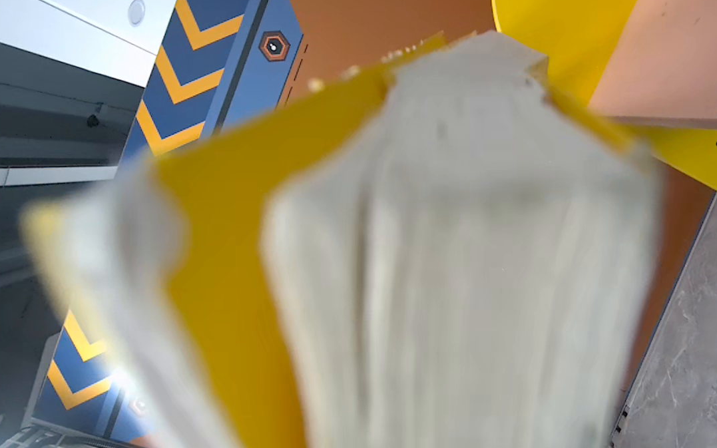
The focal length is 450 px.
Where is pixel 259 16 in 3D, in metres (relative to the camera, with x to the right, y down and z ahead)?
(-0.144, -0.302, 0.753)

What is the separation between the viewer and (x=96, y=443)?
2.750ft

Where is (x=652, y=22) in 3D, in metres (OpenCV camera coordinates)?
(0.228, -0.147, 0.310)

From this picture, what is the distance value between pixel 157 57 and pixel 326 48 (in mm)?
251

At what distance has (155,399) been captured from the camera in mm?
67

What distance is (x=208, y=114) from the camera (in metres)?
0.775

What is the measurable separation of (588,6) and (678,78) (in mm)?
140

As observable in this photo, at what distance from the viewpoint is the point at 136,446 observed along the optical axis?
843 mm

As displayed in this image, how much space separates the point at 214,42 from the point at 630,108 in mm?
646

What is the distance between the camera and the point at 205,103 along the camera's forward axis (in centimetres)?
77.3

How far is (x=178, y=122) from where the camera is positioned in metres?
0.779

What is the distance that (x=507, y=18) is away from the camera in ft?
1.215

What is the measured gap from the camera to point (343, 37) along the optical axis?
74.9 cm

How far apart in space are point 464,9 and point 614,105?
474 millimetres

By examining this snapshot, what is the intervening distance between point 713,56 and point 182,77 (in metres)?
0.727

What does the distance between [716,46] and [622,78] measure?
10.4cm

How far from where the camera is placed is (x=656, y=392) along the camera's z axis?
67.0 centimetres

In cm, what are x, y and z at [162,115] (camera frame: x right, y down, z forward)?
(-29.0, -15.7, 77.9)
